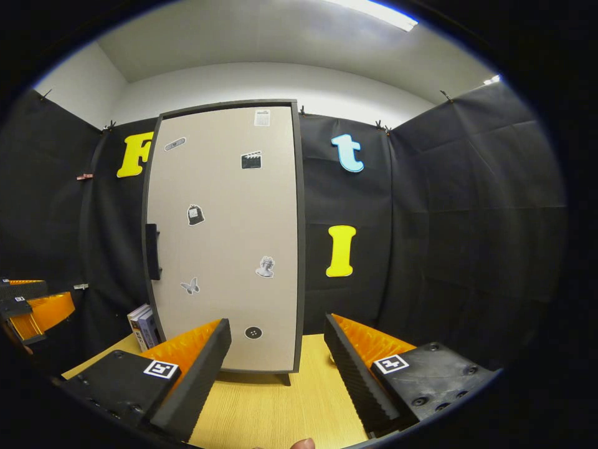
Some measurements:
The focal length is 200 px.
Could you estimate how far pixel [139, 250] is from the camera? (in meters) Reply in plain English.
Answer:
The camera is 0.797 m from pixel [139, 250].
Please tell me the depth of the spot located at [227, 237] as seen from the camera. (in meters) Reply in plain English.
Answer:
0.413 m.
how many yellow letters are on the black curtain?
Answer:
Two yellow letters.
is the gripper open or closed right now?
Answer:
The gripper is open, with a wide gap between its two fingers.
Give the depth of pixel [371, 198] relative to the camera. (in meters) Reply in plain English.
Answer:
Somewhere near 1.192 m.
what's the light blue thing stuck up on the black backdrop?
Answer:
It's a cutout of a lowercase letter t.
